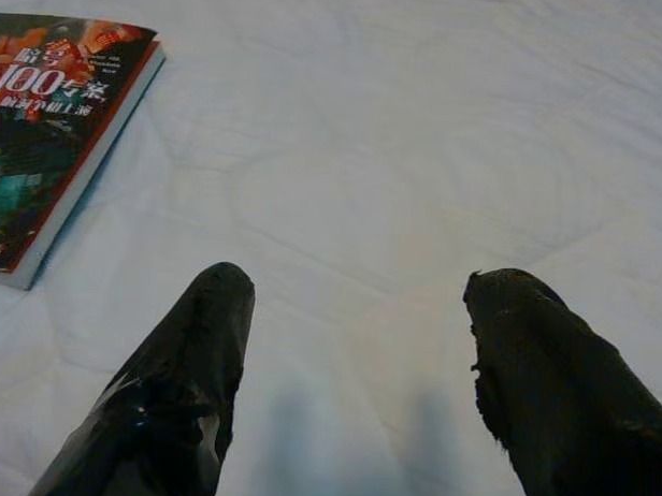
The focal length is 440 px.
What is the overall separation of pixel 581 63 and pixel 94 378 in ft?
1.37

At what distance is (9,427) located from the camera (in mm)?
209

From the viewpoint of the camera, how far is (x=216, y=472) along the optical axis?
0.07 m

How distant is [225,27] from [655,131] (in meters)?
0.34

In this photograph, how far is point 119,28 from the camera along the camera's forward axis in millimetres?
316

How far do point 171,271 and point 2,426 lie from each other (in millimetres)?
107

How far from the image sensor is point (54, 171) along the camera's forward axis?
25.3 cm

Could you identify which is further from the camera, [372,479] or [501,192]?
[501,192]

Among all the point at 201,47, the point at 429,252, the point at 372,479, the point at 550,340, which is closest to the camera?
the point at 550,340

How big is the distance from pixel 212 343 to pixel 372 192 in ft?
0.69

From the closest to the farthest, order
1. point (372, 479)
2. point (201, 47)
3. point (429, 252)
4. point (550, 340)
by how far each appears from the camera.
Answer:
point (550, 340), point (372, 479), point (429, 252), point (201, 47)

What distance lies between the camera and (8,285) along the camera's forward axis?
0.23m

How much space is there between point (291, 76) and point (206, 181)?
116 mm

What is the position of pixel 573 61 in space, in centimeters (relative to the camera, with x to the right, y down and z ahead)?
(20.1, -15.5, 35.7)

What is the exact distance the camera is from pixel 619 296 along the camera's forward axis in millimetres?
247

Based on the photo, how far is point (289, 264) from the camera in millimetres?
245

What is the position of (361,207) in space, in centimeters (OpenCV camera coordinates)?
(1.9, -2.5, 26.8)

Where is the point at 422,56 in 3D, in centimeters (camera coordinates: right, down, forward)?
(7.5, -15.6, 35.1)

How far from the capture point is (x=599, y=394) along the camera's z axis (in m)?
0.06

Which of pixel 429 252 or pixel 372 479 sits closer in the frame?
pixel 372 479

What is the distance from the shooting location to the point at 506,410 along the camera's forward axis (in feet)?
0.26

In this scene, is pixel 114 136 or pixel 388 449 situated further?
pixel 114 136

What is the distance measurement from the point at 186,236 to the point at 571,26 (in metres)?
0.38
